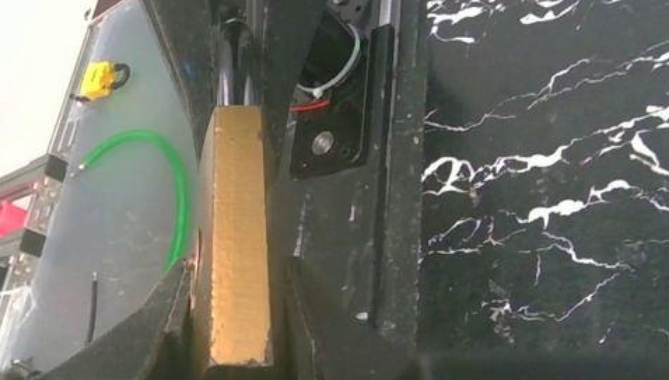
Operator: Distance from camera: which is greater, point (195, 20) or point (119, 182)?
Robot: Point (119, 182).
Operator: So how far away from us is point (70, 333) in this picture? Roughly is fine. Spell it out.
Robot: Twenty-four inches.
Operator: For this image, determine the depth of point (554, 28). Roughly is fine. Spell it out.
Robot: Sixteen inches.
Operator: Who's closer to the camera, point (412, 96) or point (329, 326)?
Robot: Point (329, 326).
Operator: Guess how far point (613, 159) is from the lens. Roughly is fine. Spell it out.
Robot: Fourteen inches.
